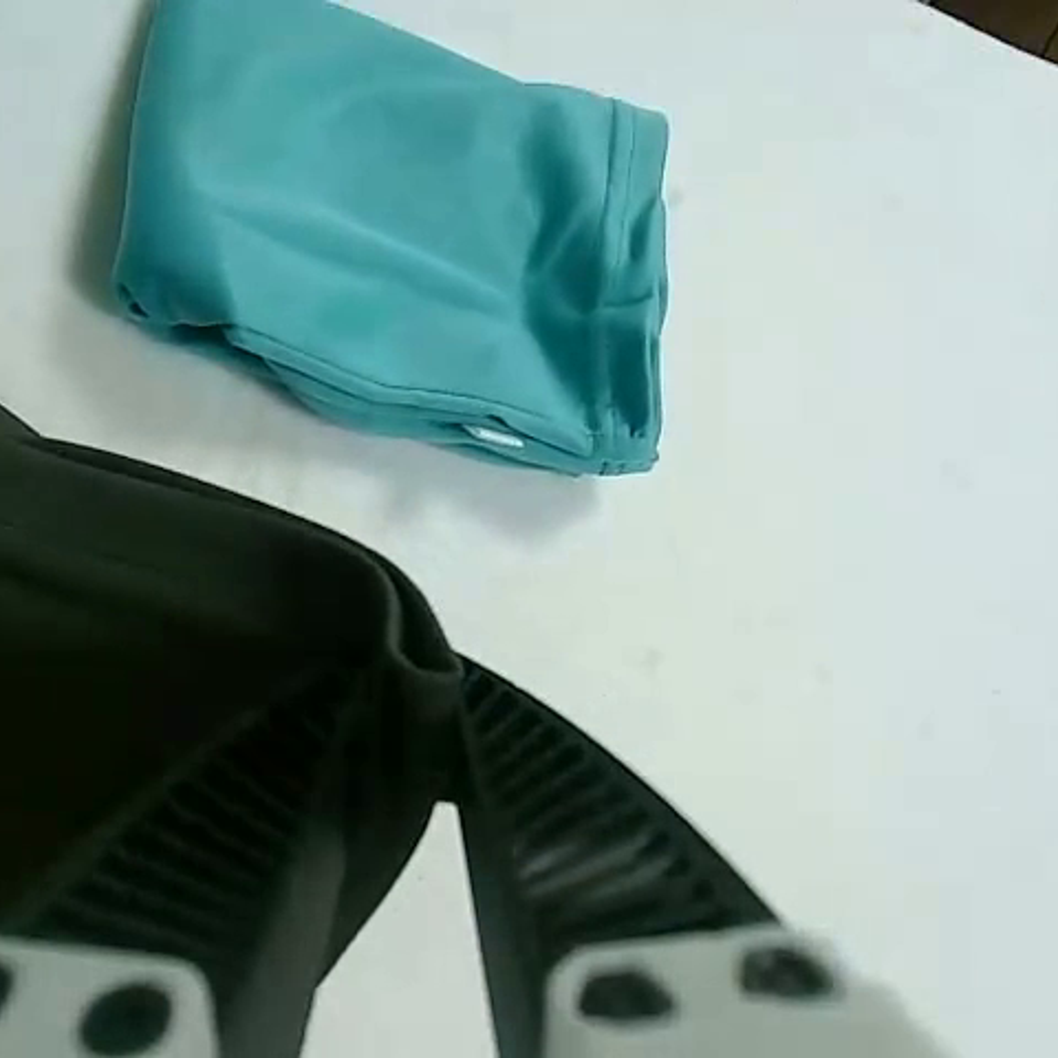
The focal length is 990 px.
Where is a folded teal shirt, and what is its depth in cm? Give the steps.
Location: (402, 241)
Edges: (126, 164), (667, 288)
Size in pixels = √((667 − 126)² + (288 − 164)²) = 555 px
Actual size ≈ 15.6 cm
Depth = focal length × actual size ÷ size in pixels = 990 × 15.6 ÷ 555 = 27.8 cm
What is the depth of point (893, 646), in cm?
36.2
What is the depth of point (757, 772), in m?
0.325
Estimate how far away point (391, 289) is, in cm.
28.1
